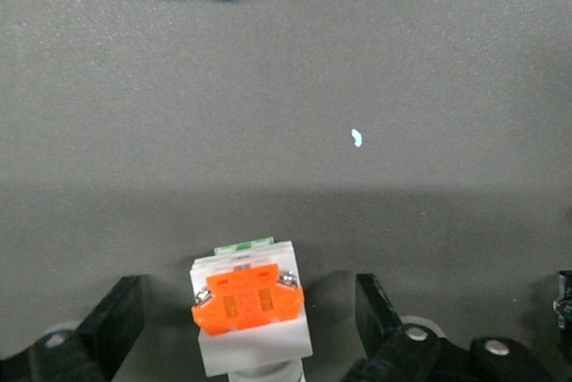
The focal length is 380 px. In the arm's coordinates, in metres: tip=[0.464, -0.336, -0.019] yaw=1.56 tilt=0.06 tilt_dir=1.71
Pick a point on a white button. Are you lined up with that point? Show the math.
White button: pixel (249, 306)
Going straight down, the gripper lands at: (250, 301)
Offset right in the image ≈ 0.000 m
Offset up in the image ≈ 0.016 m
Image right, in the arm's axes = (cos(yaw), sin(yaw)) = (cos(1.56), sin(1.56)) = (0.011, 1.000)
Image up, in the arm's axes = (-sin(yaw), cos(yaw)) = (-1.000, 0.011)
Move = offset right · image right + offset up · image up = 0.000 · (0.011, 1.000) + 0.016 · (-1.000, 0.011) = (-0.016, 0.000) m
New position = tip + move = (0.464, -0.336) + (-0.016, 0.000) = (0.448, -0.336) m
Length of the move = √((-0.016)² + 0.000²) = 0.016 m
Lined up (within 0.02 m)? 0.016 < 0.02, so yes
